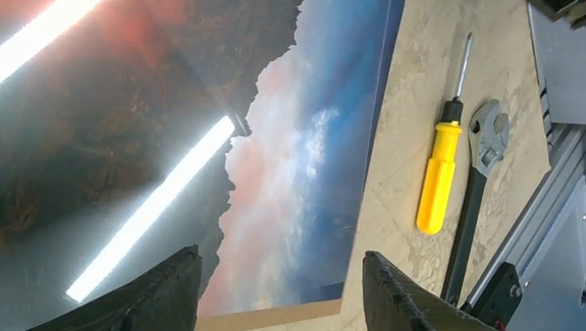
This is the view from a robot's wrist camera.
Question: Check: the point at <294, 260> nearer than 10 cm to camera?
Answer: nope

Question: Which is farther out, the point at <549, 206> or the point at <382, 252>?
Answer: the point at <549, 206>

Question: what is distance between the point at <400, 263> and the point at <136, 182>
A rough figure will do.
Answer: 21 cm

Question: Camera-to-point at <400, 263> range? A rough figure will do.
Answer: 33 cm

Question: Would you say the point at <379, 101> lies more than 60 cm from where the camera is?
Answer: nope

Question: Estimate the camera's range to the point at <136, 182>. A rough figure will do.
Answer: 18 cm

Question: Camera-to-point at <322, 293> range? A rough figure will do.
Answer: 27 cm

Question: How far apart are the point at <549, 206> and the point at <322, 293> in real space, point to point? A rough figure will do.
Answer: 36 cm

